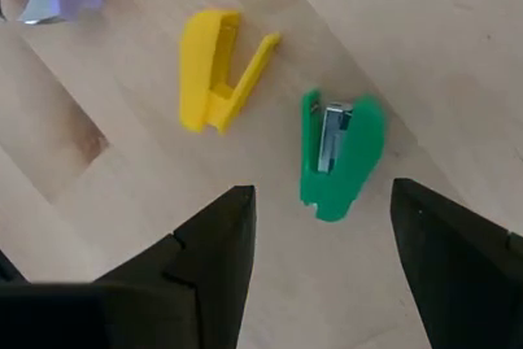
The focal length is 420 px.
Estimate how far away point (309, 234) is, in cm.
15.5
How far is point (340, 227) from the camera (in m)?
0.151
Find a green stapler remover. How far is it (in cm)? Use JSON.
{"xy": [339, 152], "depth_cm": 12.8}
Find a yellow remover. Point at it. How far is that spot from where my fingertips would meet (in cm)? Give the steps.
Where the fingertips would meet: pixel (323, 196), depth ≈ 10.9 cm
Yellow remover: pixel (218, 70), depth ≈ 13.3 cm
Ahead = object depth - fingertip depth = 13.3 - 10.9 = 2.4 cm
Right of the fingertips ≈ -3.1 cm
Down from the fingertips ≈ -3.6 cm
Straight-line distance = √(ahead² + right² + down²) = √(2.4² + (-3.1)² + (-3.6)²) = 5.3 cm
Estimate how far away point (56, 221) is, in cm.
18.7
